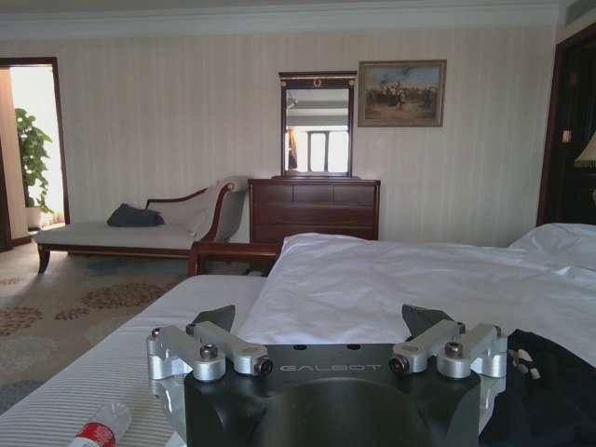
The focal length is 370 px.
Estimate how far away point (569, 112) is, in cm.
318.4
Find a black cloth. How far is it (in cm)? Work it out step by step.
Position in the image: (127, 216)
Endpoints: (112, 215), (159, 215)
Span in the image = 159 - 112 = 47 px
Real span ≈ 43.4 cm
Distance = focal length · real span / span in the image = 370 · 43.4 / 47 = 341.7 cm
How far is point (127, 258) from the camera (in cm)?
381.2
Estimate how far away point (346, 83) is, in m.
3.449
